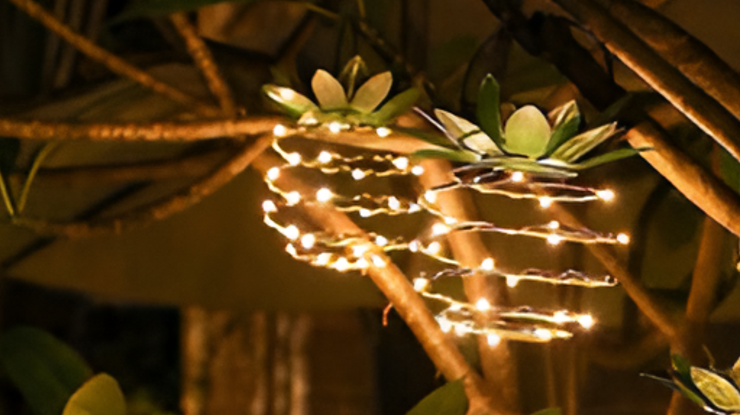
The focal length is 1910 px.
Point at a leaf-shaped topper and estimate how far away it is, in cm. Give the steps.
Pixel: (523, 138)
Edges: (442, 129), (636, 152)
Span in the image = sqrt((636 - 442)**2 + (152 - 129)**2) = 195 px
Physical span ~ 18.2 cm
Distance from the camera = focal length * physical span / span in the image = 1910 * 18.2 / 195 = 178.3 cm
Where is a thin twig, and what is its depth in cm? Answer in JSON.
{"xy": [67, 31], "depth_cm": 234.4}
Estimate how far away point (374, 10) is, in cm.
234.1
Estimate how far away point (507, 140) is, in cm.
177.6
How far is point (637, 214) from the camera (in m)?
2.62
